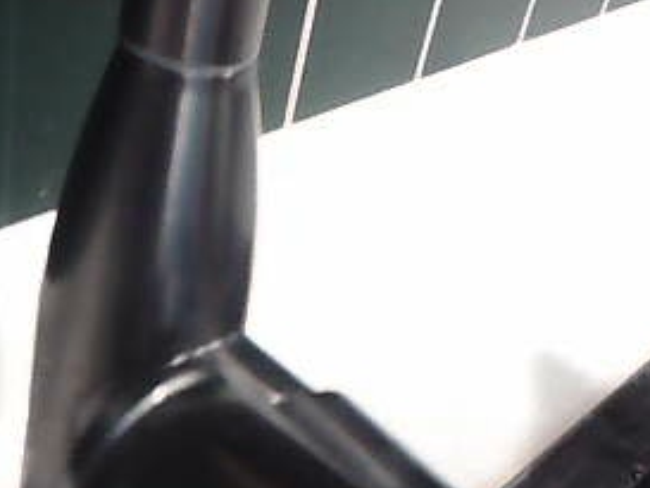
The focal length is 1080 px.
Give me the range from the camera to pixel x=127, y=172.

That's 0.181 metres.

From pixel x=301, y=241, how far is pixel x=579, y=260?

They're about 0.130 metres apart.

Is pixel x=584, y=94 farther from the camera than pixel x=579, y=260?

Yep

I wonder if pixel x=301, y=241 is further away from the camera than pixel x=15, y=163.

Yep

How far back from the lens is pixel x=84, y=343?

0.197 metres, roughly.

